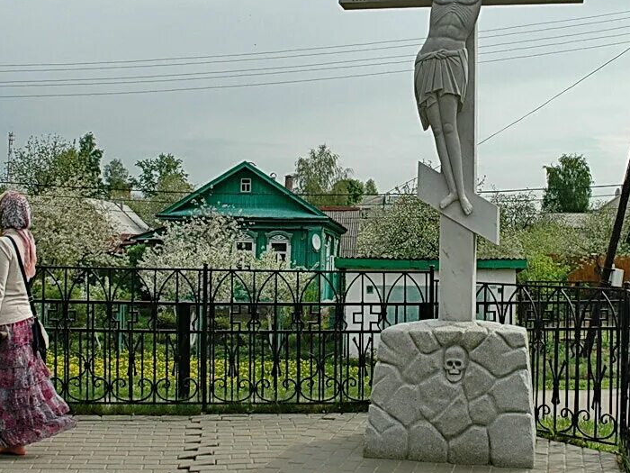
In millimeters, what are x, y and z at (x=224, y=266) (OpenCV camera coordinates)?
(-2104, 689, 23233)

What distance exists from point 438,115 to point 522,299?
2.41 m

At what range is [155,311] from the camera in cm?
912

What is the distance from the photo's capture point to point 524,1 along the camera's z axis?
700 centimetres

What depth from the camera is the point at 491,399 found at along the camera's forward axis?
667 cm

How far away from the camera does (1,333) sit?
6.95 m

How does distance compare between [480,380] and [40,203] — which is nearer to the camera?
[480,380]

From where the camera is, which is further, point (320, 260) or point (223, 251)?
point (320, 260)

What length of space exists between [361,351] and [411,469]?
265 cm

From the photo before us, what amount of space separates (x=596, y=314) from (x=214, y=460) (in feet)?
12.2

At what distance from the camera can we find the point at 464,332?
22.1ft

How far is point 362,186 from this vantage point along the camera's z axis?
73730 millimetres

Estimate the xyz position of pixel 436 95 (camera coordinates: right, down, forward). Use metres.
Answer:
(0.86, -1.00, 6.96)

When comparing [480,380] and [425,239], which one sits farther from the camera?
[425,239]

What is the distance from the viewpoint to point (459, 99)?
22.9 feet

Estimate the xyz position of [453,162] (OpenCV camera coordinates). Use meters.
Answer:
(0.98, -0.52, 6.99)

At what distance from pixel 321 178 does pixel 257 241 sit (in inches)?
1219

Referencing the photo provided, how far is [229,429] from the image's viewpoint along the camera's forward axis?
827 centimetres

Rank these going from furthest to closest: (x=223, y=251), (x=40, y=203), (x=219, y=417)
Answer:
(x=40, y=203)
(x=223, y=251)
(x=219, y=417)

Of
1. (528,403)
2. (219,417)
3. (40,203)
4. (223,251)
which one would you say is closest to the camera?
(528,403)

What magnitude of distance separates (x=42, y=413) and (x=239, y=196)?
27146mm

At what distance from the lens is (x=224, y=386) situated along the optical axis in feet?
30.7

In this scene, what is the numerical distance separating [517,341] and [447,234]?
922 millimetres
